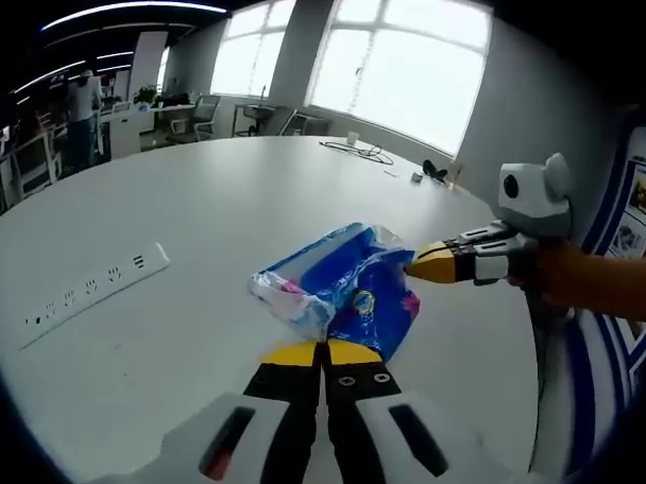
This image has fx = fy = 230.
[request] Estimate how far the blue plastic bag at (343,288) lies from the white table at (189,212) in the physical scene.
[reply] Approximately 32.6 cm.
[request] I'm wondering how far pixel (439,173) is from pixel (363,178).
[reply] Looks like 73.6 cm.
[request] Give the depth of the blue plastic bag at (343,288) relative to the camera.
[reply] 13.6 cm from the camera.
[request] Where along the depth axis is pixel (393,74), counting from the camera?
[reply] 163.3 cm.
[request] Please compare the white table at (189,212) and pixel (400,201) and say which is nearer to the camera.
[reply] the white table at (189,212)
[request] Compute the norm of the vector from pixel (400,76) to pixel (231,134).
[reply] My estimate is 220.2 cm.
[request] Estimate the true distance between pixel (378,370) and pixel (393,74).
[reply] Somewhere around 237.0 cm.
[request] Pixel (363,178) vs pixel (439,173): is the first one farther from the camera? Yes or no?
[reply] no
